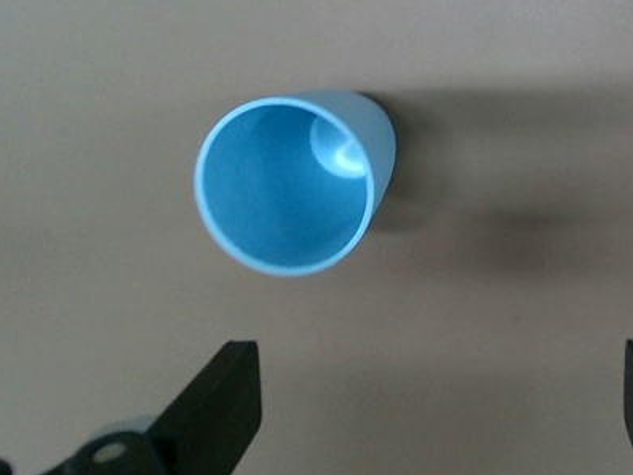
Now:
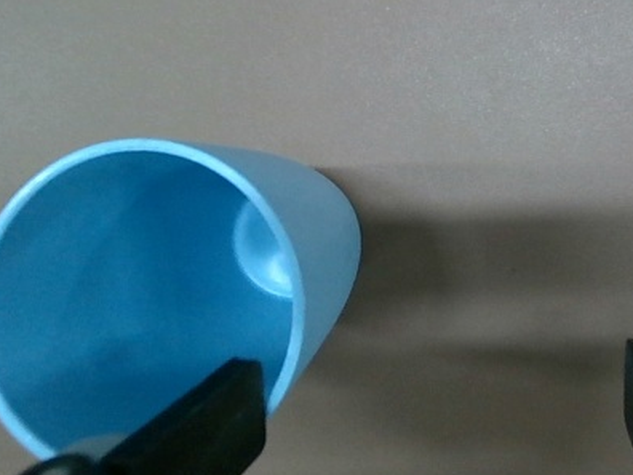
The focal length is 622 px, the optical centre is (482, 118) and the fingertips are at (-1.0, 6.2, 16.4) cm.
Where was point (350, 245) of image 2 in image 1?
[391, 144]
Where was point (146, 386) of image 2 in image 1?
[297, 236]
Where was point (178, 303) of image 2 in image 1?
[285, 189]
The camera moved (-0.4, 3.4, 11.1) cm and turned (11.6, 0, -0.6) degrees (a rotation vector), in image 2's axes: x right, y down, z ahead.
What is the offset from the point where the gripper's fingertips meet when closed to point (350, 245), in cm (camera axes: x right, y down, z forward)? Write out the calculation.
Match in image 1: (391, 144)
Lens distortion: small
Without the rotation = (391, 144) rotated by (-11.6, 0, 0.6) degrees = (387, 272)
Parallax in x = 387 - 350 = 37 px
Pixels from centre = 387 - 482 = -95 px
Depth = (focal length · move right - pixels from centre · move ahead) / parallax = (622 · (-0.4) - (-95) · 11.1) / 37 = (-248.8 - (-1054.5)) / 37 = 805.7 / 37 = 21.8 cm
Right of the camera = (x - centre x) · depth / focal length = (350 - 482) · 21.8 / 622 = -4.6 cm
Down from the camera = (y - centre y) · depth / focal length = (245 - 118) · 21.8 / 622 = 4.5 cm
From the fingertips = (right, down, depth) - fingertips = (-4.6, 4.5, 21.8) - (-1.0, 6.2, 16.4) = (-3.6, -1.7, 5.4) cm
Is that point where the fingertips would close? no
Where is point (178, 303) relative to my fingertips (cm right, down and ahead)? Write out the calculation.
Match in image 1: (285, 189)
Lens distortion: small
Without the rotation = (285, 189) rotated by (-11.6, 0, 0.6) degrees = (275, 319)
Parallax in x = 275 - 178 = 97 px
Pixels from centre = 275 - 482 = -207 px
Depth = (focal length · move right - pixels from centre · move ahead) / parallax = (622 · (-0.4) - (-207) · 11.1) / 97 = (-248.8 - (-2297.7)) / 97 = 2048.9 / 97 = 21.1 cm
Right of the camera = (x - centre x) · depth / focal length = (178 - 482) · 21.1 / 622 = -10.3 cm
Down from the camera = (y - centre y) · depth / focal length = (303 - 118) · 21.1 / 622 = 6.3 cm
From the fingertips = (right, down, depth) - fingertips = (-10.3, 6.3, 21.1) - (-1.0, 6.2, 16.4) = (-9.3, 0.1, 4.7) cm
Is that point where the fingertips would close? no
